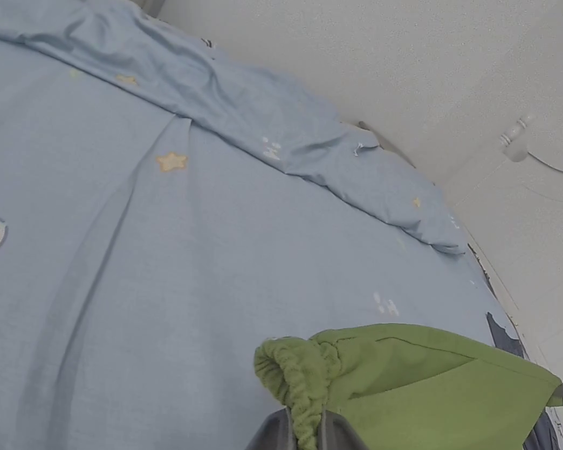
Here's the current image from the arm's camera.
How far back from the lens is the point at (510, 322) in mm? Somewhere near 656 mm.
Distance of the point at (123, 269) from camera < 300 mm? Yes.
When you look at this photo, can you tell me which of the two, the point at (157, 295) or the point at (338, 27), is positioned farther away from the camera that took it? The point at (338, 27) is the more distant one.
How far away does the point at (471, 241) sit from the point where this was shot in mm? Roughly 981 mm from the viewpoint.
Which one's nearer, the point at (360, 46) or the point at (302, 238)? The point at (302, 238) is nearer.
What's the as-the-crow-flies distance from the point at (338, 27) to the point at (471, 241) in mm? I get 1132 mm.
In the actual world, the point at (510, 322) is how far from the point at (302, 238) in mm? Roughly 799 mm in a straight line.
